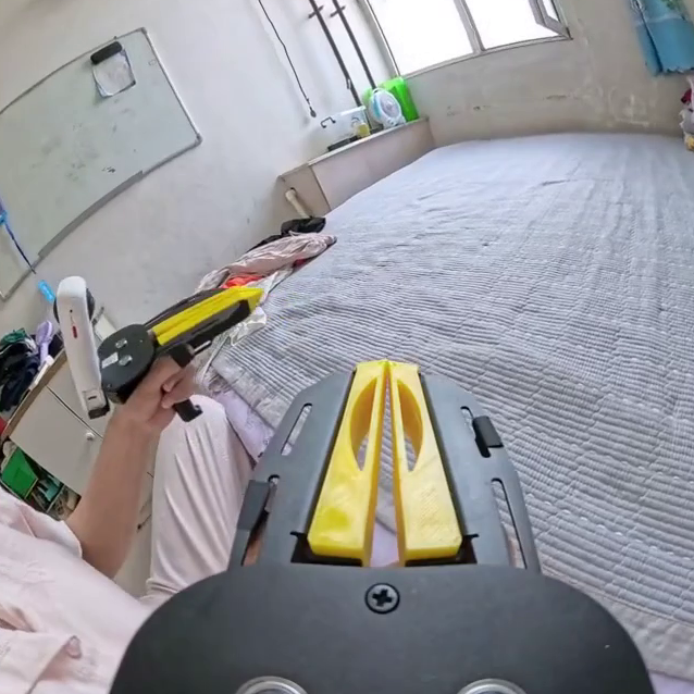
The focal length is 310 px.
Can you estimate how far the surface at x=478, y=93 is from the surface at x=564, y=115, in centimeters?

56

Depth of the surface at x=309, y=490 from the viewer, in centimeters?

7

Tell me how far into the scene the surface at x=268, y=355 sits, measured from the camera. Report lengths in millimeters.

523

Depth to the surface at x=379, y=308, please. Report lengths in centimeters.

48

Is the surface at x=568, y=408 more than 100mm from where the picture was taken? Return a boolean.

true

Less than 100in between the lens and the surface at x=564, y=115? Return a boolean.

true

